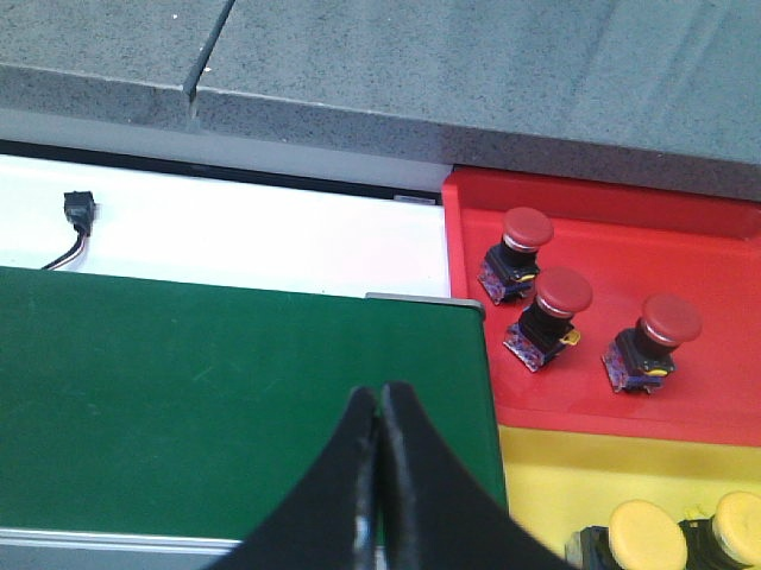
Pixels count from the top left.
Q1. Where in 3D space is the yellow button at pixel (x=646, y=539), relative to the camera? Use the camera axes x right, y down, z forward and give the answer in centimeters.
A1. (12.9, 12.9, 28.3)

